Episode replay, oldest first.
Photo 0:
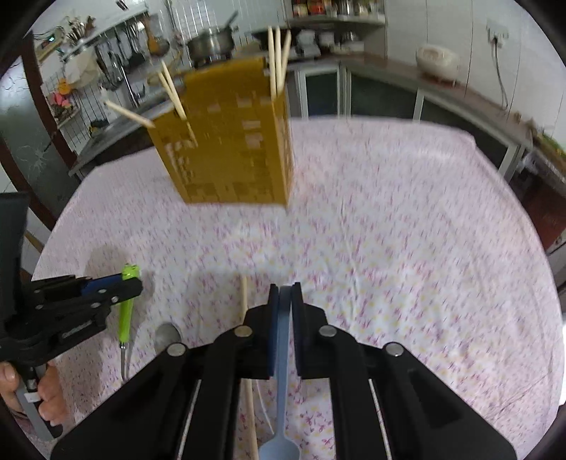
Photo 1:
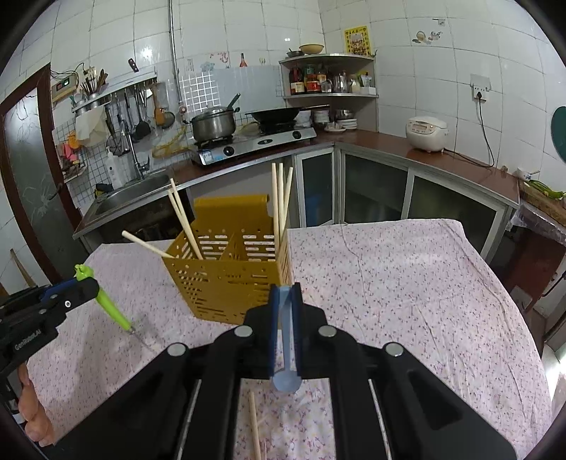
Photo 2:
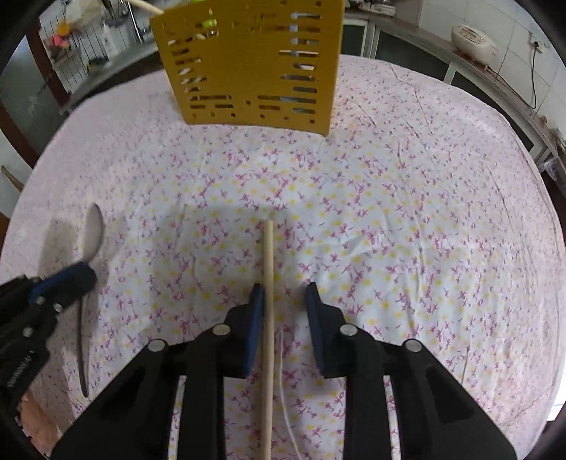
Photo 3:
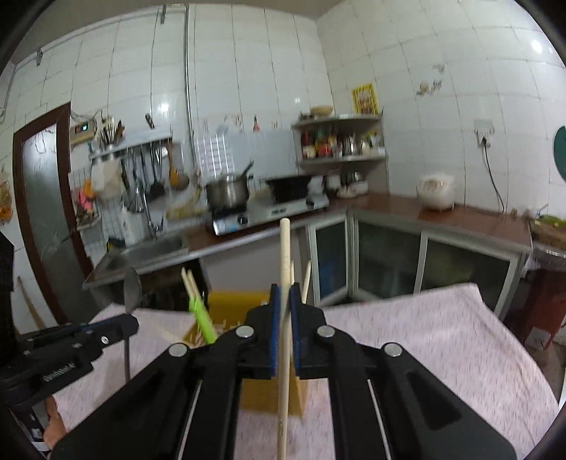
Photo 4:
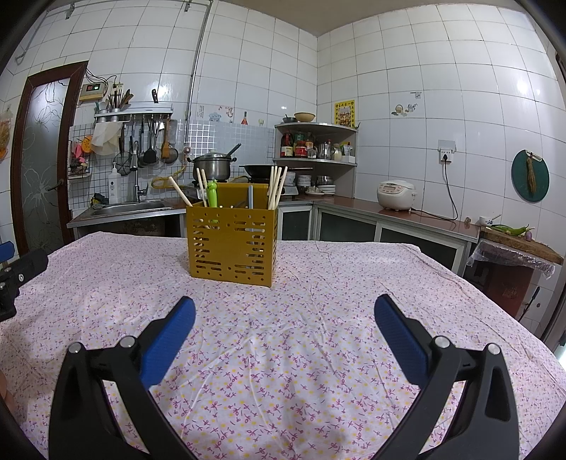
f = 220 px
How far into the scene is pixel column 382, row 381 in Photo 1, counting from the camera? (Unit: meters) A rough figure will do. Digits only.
0.05

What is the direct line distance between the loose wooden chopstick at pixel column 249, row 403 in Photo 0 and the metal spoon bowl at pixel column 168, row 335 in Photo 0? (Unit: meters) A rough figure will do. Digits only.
0.10

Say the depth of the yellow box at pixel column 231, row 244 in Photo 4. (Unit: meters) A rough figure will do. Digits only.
0.35

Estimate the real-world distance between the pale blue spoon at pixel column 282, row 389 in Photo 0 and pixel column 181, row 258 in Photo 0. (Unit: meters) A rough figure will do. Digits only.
0.18

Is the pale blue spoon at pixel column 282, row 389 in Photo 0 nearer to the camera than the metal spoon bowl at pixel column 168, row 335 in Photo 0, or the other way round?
pale blue spoon

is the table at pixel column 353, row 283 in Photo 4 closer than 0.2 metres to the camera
no

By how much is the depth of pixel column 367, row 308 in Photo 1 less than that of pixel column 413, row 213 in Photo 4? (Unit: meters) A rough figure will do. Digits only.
0.99

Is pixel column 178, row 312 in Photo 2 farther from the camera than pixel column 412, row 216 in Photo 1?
no

